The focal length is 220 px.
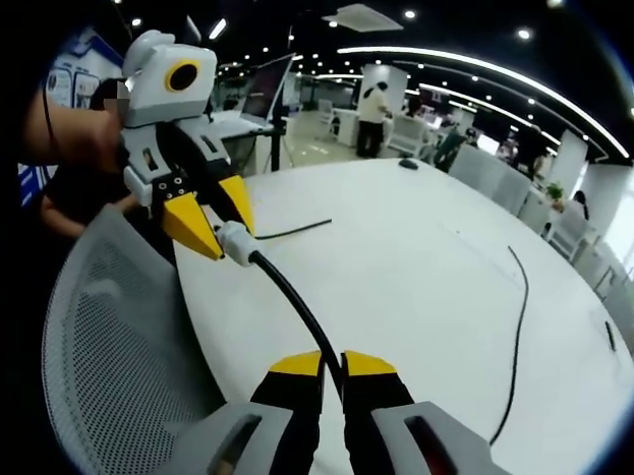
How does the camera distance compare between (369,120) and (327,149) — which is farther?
(327,149)

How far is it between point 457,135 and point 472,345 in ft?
8.689

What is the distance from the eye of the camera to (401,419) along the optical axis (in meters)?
0.041

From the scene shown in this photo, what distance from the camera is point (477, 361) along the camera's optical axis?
20.8 centimetres

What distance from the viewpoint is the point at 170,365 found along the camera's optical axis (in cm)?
17.7

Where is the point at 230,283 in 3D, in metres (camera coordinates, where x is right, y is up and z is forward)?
(-0.130, -0.067, 0.299)

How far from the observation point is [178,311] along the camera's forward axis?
25.3cm

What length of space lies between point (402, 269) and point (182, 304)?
36.9 cm

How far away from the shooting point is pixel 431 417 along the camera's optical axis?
41 millimetres

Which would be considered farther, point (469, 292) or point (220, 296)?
point (469, 292)

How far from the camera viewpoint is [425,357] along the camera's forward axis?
223mm

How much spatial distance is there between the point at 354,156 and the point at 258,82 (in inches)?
128.57

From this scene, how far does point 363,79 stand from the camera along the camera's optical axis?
186.76 inches

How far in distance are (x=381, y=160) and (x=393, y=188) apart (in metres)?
0.343

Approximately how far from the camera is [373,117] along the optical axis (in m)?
3.096

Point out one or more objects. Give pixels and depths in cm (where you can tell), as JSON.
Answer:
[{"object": "cable", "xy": [290, 295]}, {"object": "mesh chair", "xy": [112, 330]}, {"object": "gland", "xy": [235, 242], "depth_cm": 12.4}]

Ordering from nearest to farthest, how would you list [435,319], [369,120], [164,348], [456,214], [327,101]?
[164,348]
[435,319]
[456,214]
[369,120]
[327,101]

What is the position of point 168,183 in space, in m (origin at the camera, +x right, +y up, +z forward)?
(-0.099, 0.037, 0.116)
